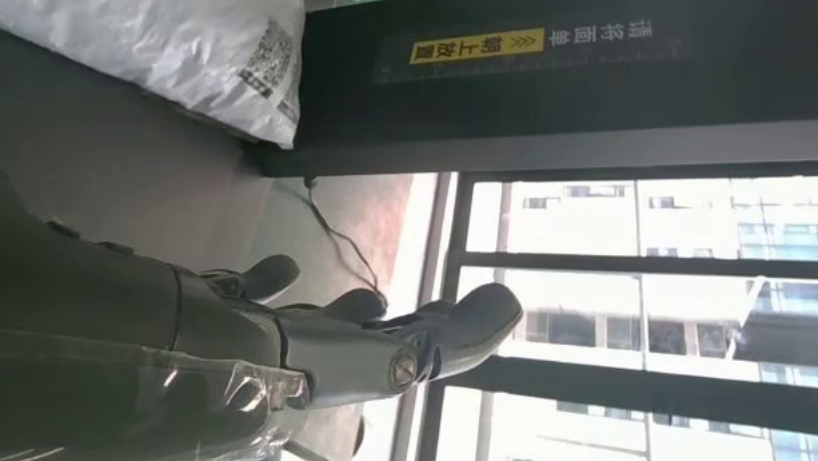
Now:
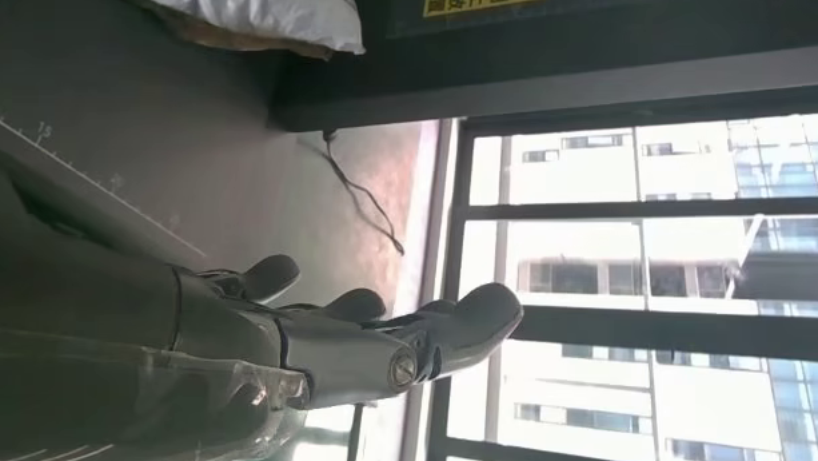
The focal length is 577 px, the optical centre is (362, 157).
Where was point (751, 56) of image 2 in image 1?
[756, 125]
